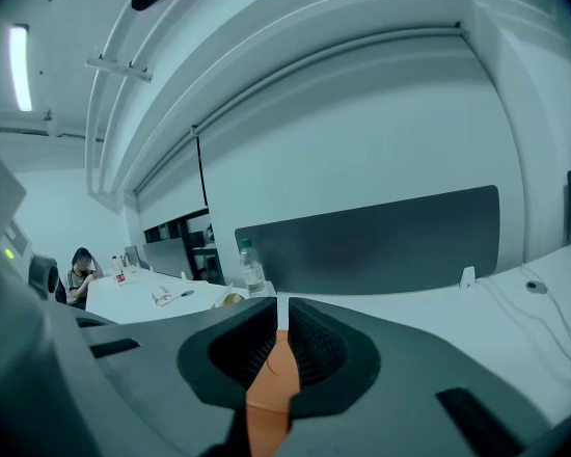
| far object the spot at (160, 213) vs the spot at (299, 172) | the spot at (160, 213) |
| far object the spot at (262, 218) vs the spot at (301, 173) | the spot at (262, 218) |
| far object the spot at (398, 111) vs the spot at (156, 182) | the spot at (156, 182) |
